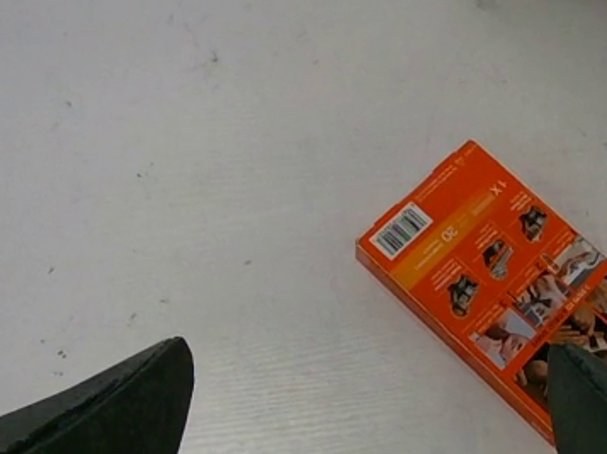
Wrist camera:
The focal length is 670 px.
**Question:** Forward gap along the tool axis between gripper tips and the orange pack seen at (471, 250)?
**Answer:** 17.2 centimetres.

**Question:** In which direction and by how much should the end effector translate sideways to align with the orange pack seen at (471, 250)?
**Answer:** 4.6 centimetres right.

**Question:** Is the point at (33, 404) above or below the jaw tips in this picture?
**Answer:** Below.

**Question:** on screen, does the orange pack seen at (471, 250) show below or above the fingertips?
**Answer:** Above.

